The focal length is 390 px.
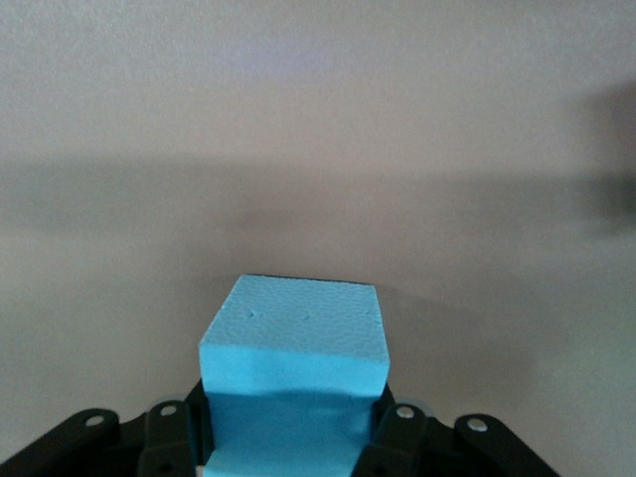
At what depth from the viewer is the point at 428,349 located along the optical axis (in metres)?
0.189

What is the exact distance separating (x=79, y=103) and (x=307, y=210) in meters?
0.098

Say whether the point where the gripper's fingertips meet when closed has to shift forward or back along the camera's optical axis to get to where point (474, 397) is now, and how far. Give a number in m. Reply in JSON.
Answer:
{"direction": "forward", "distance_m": 0.036}

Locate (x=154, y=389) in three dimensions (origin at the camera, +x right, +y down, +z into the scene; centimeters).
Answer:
(-8.8, 7.7, 20.2)

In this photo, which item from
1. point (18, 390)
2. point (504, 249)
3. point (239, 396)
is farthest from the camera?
point (18, 390)

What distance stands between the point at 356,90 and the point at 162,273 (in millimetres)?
116

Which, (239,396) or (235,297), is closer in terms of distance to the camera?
(239,396)

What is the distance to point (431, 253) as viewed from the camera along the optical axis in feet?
0.556

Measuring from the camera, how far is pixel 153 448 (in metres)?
0.090

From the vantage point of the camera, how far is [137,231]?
6.62 inches

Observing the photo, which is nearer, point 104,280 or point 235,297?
point 235,297

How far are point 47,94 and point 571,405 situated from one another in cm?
28.3

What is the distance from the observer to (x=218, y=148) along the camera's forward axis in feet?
0.505

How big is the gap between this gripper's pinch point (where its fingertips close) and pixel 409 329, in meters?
0.060

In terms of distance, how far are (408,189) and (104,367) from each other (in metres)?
0.176

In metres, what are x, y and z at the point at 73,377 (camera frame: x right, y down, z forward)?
(-0.130, 0.071, 0.201)

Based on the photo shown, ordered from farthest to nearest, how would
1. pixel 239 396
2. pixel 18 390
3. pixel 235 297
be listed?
pixel 18 390
pixel 235 297
pixel 239 396

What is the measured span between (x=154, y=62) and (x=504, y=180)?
0.144 m

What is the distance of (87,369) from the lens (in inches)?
7.81

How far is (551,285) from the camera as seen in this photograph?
17.4 centimetres

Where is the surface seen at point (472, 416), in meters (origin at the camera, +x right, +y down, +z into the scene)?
(0.044, 0.050, 0.111)

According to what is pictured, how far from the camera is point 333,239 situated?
0.168 m

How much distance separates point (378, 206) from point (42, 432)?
22.5cm

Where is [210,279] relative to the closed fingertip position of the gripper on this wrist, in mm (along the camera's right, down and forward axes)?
(-41, -45, 13)

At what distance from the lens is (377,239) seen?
0.550 ft

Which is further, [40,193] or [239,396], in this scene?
[40,193]

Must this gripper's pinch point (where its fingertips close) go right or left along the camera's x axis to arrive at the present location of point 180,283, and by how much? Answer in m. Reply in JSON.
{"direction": "left", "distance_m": 0.055}
